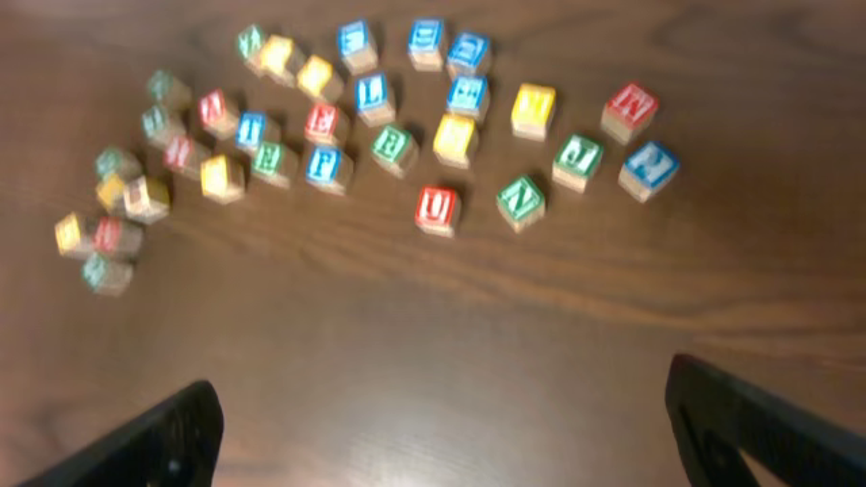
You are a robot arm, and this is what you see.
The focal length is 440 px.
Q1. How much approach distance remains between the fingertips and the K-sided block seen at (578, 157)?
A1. Looks like 27.5 centimeters.

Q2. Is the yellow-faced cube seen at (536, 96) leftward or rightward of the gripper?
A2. Easy: right.

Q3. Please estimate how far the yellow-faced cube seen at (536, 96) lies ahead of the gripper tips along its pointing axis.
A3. 31.7 centimeters or so.

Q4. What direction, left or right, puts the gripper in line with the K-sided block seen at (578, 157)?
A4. Right, as far as I can tell.

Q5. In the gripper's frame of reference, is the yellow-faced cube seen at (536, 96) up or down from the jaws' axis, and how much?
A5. Go 2.9 centimeters up.

